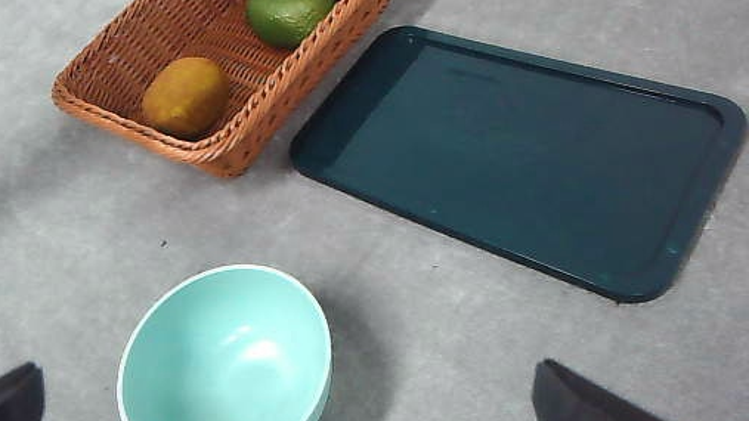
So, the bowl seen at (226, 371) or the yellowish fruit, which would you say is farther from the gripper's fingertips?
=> the yellowish fruit
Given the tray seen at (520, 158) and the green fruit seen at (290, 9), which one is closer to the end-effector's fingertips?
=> the tray
